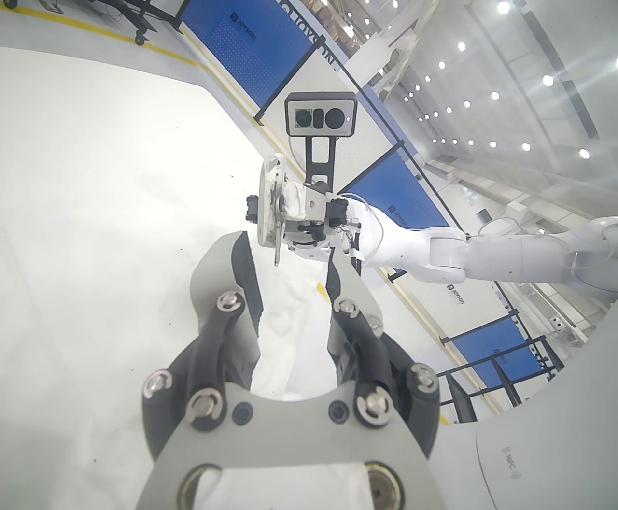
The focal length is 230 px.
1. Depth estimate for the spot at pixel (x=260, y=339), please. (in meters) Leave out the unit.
0.33
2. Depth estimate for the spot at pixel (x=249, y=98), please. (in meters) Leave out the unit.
2.96
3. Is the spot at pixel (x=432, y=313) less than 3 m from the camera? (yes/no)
No.
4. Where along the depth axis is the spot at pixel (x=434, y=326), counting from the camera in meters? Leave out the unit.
3.92
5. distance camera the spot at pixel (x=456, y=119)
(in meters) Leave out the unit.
5.57
